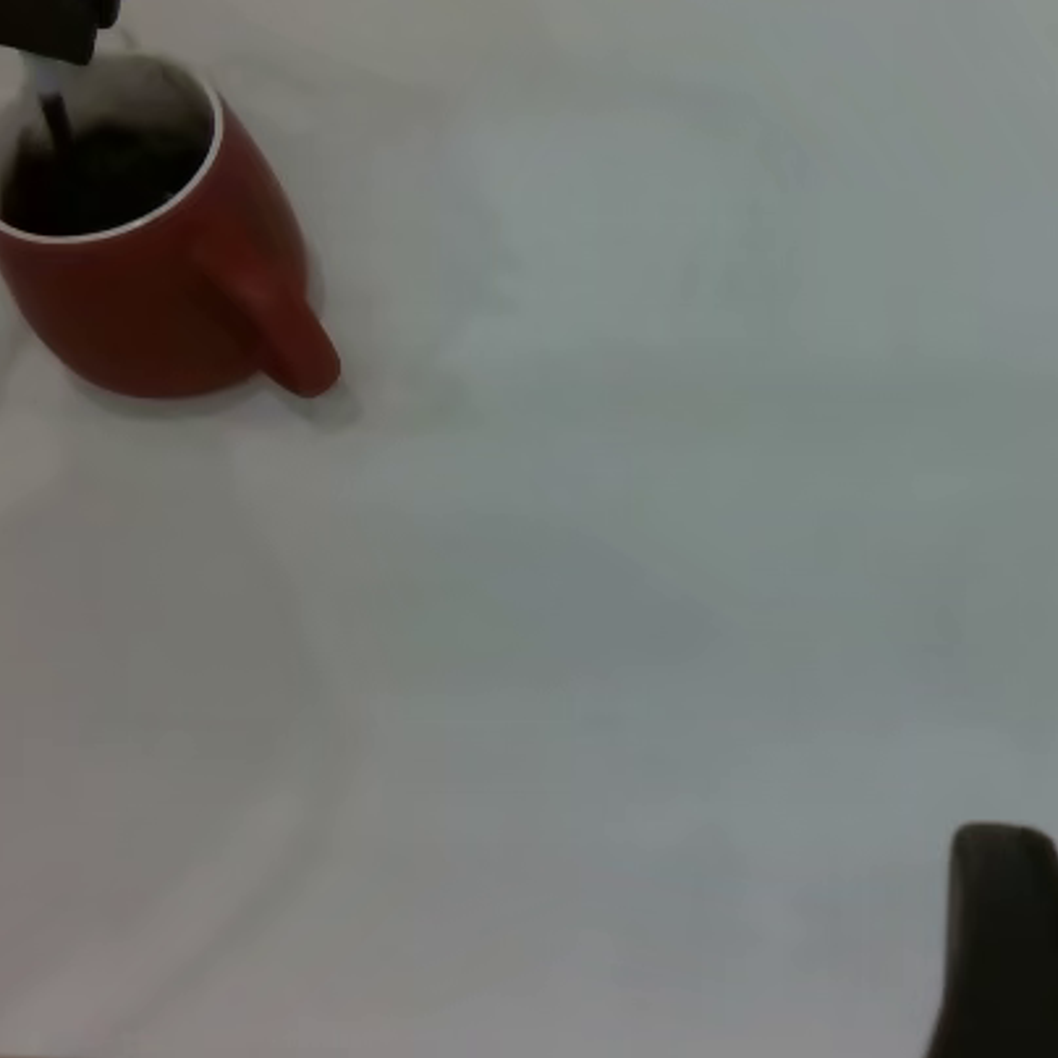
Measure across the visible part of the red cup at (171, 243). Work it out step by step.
Physical size ≈ 9.2 cm
Opposite edges: (28, 318), (279, 188)
Apparent size = sqrt((279 - 28)^2 + (318 - 188)^2) = 283 px
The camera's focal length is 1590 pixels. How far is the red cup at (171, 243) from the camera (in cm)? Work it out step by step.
Distance from the camera = focal length * physical size / apparent size = 1590 * 9.2 / 283 = 51.7 cm
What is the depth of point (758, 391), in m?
0.56
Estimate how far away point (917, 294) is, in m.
0.58
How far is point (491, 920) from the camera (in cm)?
47.2
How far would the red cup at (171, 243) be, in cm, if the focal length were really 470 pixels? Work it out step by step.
Distance from the camera = focal length * physical size / apparent size = 470 * 9.2 / 283 = 15.3 cm
